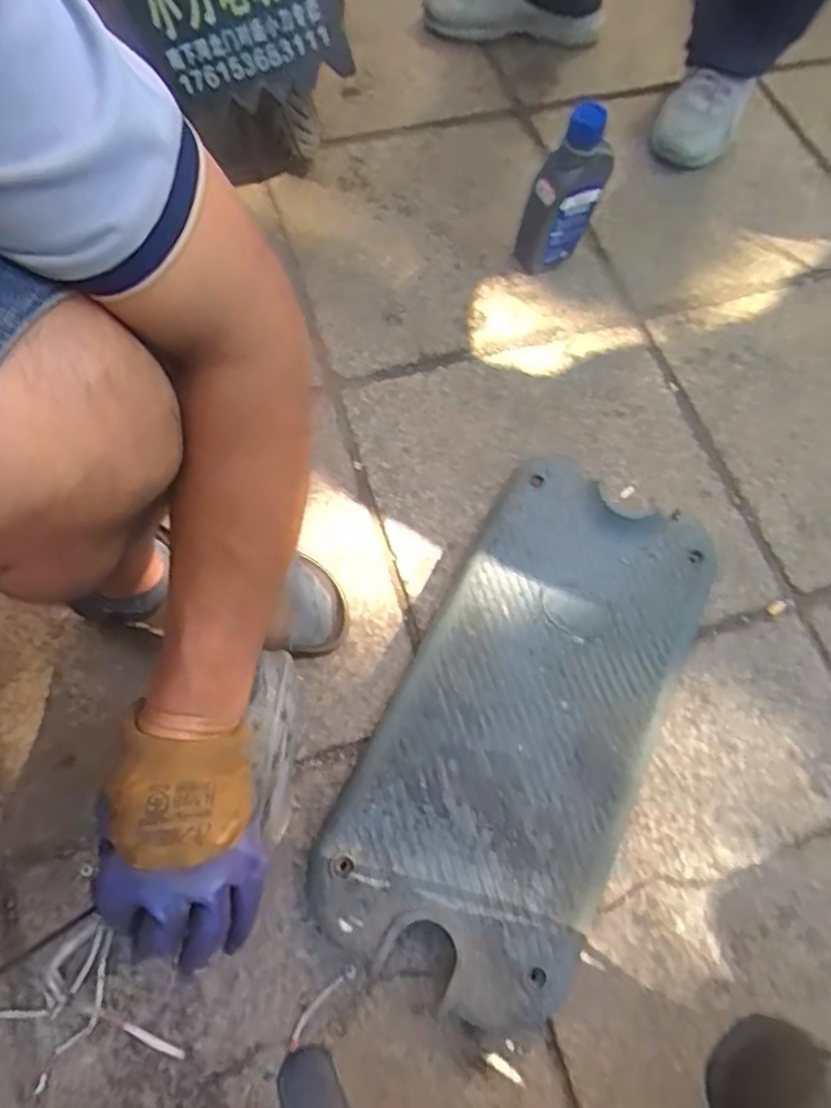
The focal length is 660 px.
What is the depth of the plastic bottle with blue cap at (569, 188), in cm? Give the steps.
Edge pixels: (604, 107), (528, 274)
Physical span ≈ 22.0 cm
Span in pixels = √((604 − 528)² + (274 − 107)²) = 183 px
Distance from the camera = focal length × physical span / span in pixels = 660 × 22.0 / 183 = 79.3 cm
